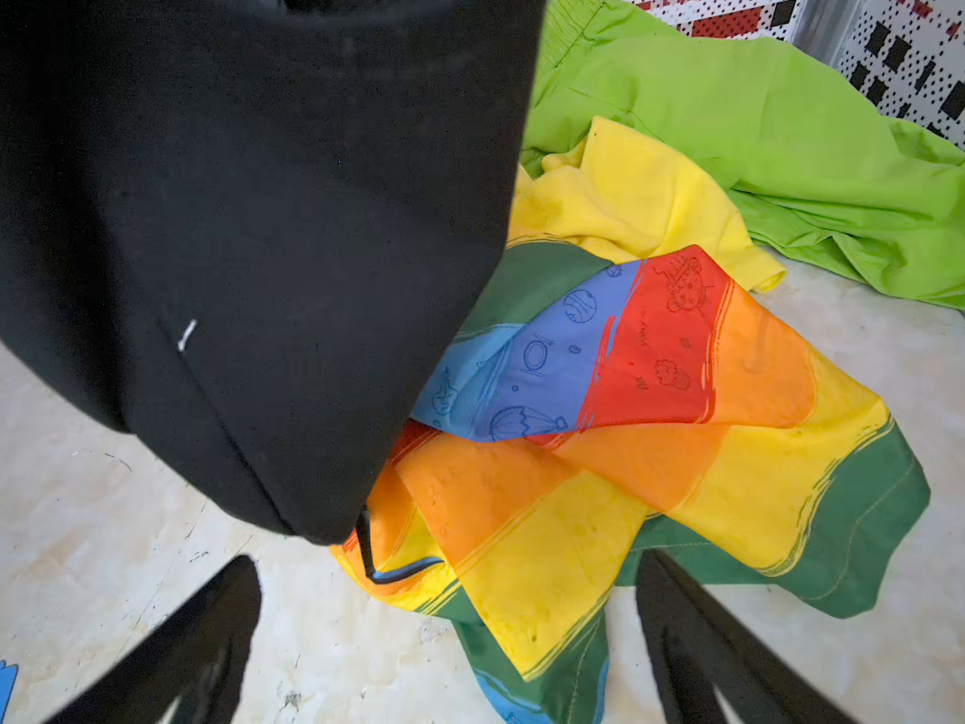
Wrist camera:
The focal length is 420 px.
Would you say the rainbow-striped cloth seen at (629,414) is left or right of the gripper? right
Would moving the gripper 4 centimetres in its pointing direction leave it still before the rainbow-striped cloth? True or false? true
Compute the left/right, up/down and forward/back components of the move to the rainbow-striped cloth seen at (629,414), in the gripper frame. right by 9.1 centimetres, down by 3.7 centimetres, forward by 10.8 centimetres
